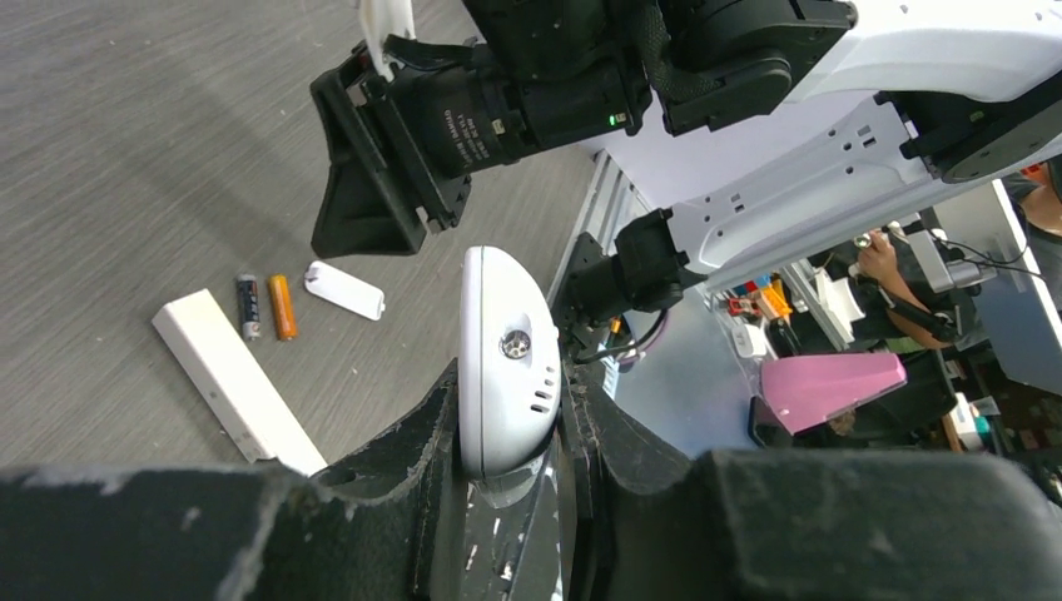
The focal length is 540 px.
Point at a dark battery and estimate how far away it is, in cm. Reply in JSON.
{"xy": [244, 282], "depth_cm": 34.0}
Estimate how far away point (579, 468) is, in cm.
8.6
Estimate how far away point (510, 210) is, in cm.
59.4
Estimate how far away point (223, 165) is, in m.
0.367
